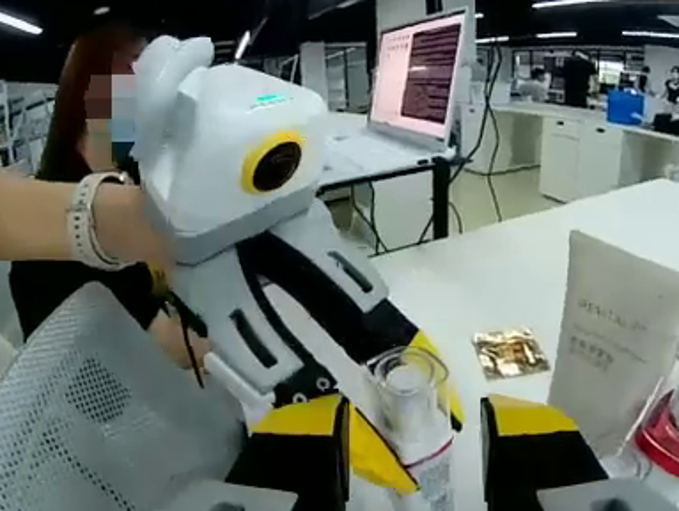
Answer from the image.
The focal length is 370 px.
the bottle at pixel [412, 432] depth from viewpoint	5.1 in
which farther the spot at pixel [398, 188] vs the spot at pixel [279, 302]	the spot at pixel [398, 188]
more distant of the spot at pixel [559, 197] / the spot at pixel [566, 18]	the spot at pixel [566, 18]
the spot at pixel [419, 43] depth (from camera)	23.5 in
